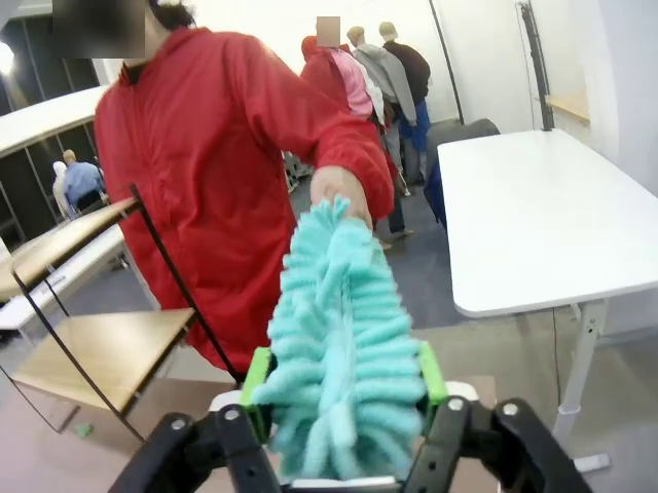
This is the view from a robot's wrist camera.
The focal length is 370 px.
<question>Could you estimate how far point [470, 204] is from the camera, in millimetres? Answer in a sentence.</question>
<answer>Point [470, 204] sits 911 millimetres from the camera.</answer>
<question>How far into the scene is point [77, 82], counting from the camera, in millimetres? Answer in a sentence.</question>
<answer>Relative to the camera, point [77, 82] sits at a depth of 5426 millimetres.</answer>
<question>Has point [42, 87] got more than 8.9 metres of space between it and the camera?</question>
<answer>no</answer>
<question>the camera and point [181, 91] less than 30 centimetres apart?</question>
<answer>no</answer>
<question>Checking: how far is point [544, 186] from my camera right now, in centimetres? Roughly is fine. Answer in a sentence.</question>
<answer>The distance from the camera to point [544, 186] is 88 centimetres.</answer>
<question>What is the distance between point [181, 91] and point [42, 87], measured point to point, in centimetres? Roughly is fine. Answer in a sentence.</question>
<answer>In the real scene, point [181, 91] and point [42, 87] are separated by 717 centimetres, point to point.</answer>
